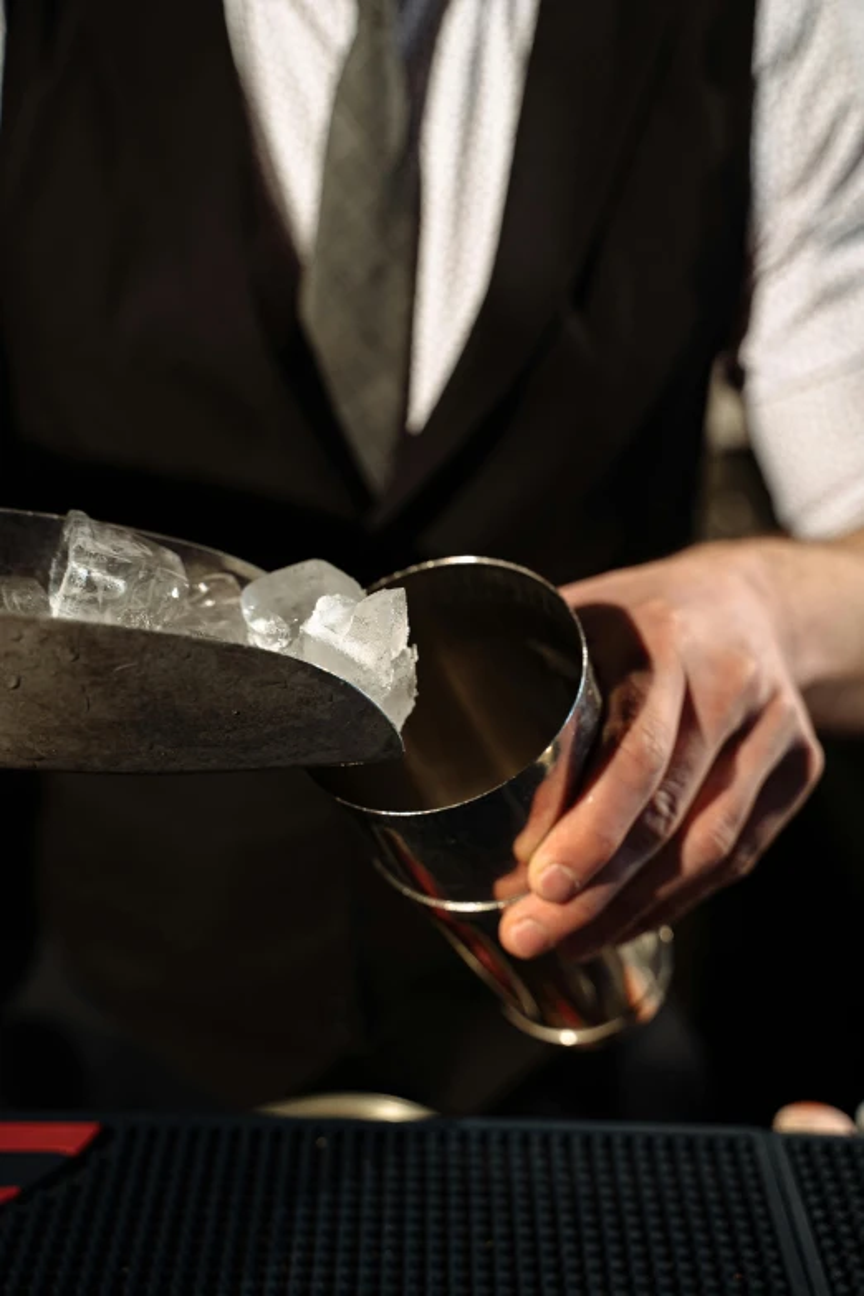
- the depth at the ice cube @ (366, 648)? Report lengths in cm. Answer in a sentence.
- The depth is 50 cm.
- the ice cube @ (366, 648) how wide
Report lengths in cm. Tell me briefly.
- 3 cm wide.
